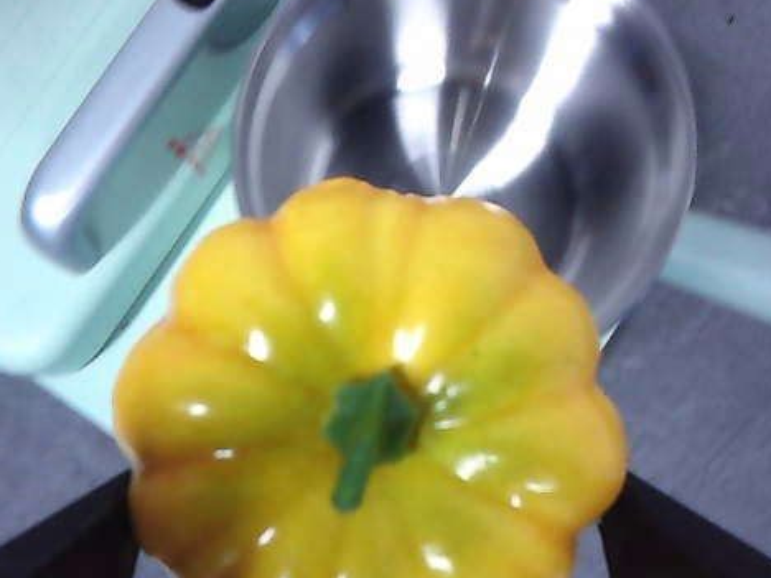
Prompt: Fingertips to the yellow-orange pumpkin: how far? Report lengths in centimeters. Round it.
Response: 3

